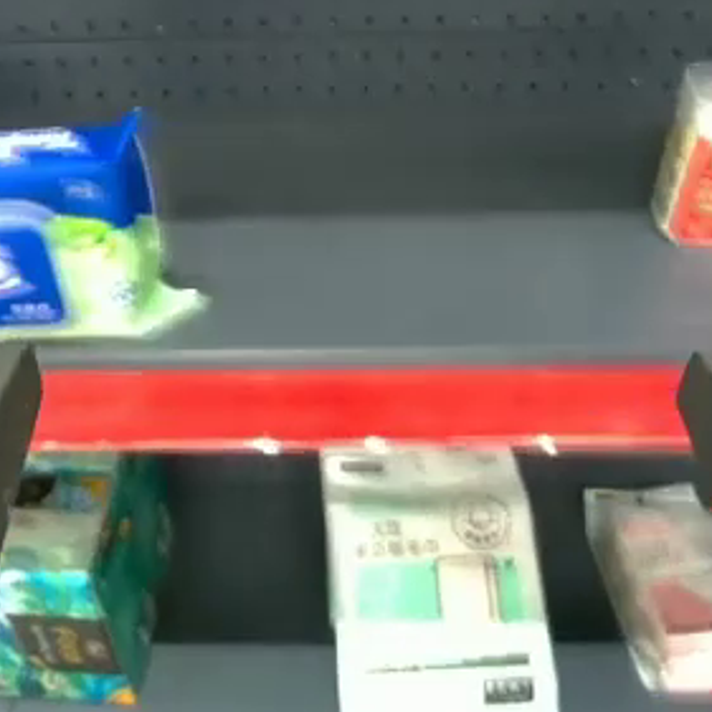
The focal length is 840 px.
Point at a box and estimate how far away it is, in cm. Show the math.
Position in the image: (447, 670)
Opposite edges: (334, 601), (541, 586)
Span in pixels = √((541 − 334)² + (601 − 586)²) = 208 px
Actual span ≈ 17.7 cm
Distance = focal length × actual span ÷ span in pixels = 840 × 17.7 ÷ 208 = 71.5 cm
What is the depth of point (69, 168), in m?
0.367
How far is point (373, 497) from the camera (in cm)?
73.2
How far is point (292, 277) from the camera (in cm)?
46.7
